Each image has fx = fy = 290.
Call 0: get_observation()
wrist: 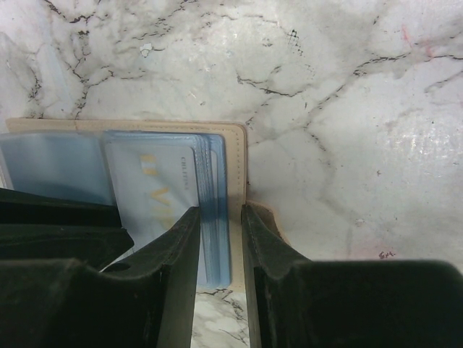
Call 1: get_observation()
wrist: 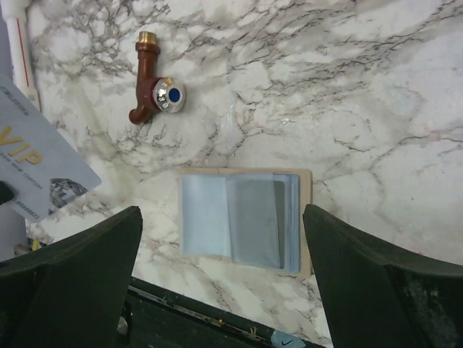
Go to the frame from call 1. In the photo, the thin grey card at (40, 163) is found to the left of the gripper.
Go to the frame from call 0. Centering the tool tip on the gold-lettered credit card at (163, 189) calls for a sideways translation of 1.3 inches left.
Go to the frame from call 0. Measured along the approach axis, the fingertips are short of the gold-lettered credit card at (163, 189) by 0.5 inches.
